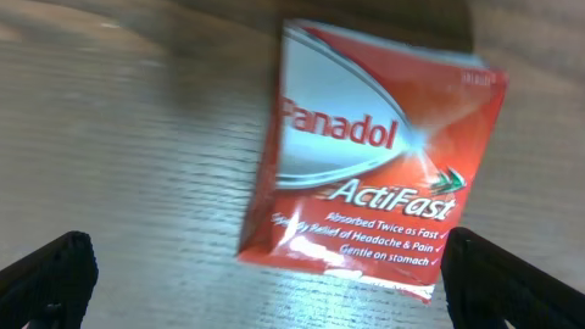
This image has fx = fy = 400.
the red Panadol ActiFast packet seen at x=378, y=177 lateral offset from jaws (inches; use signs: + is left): -1.5
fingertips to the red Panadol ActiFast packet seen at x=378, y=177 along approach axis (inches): 1.2
